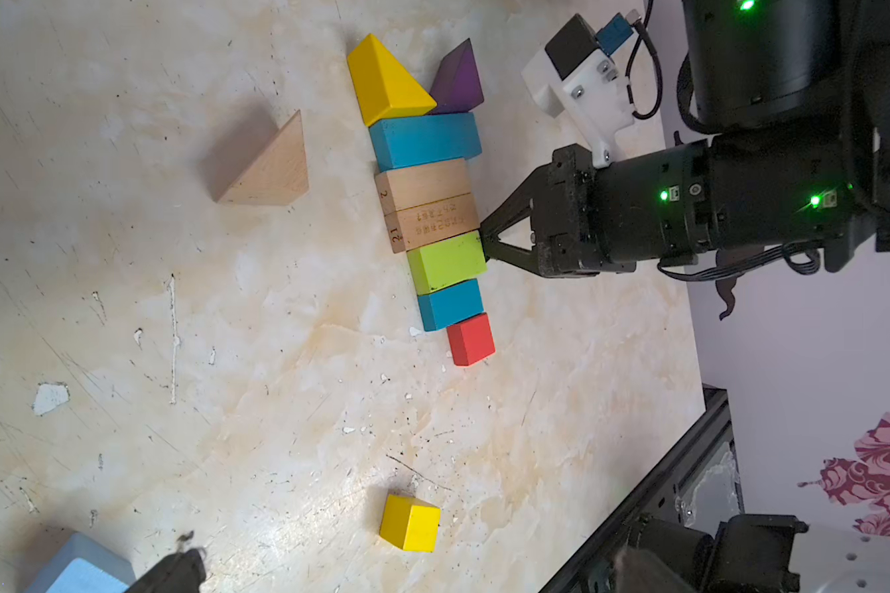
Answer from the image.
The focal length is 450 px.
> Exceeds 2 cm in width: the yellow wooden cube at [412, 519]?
Yep
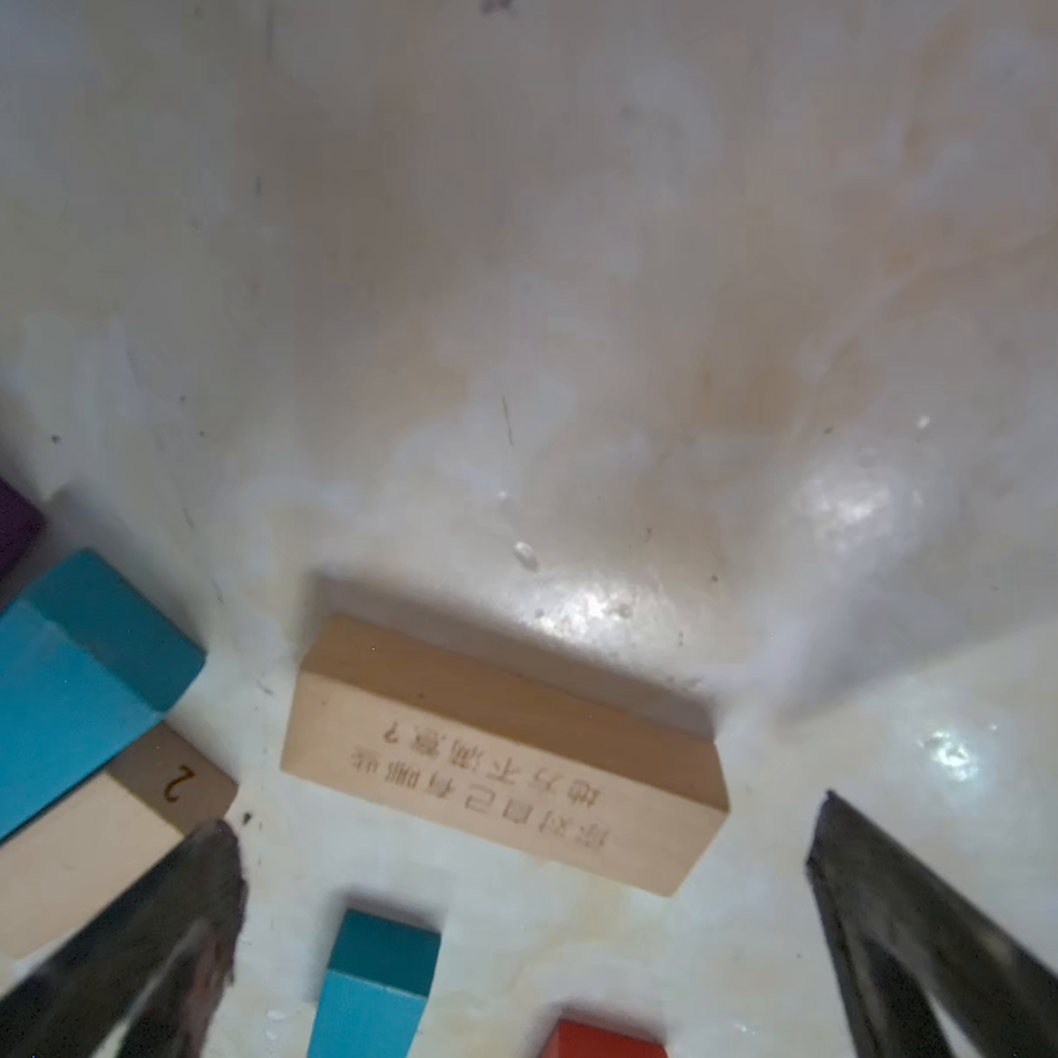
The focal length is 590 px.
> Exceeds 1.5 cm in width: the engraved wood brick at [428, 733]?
Yep
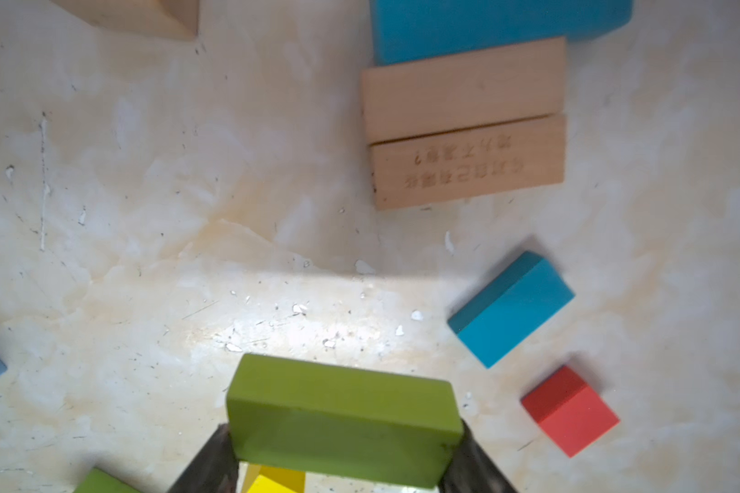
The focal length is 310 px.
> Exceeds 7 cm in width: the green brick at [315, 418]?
Nope
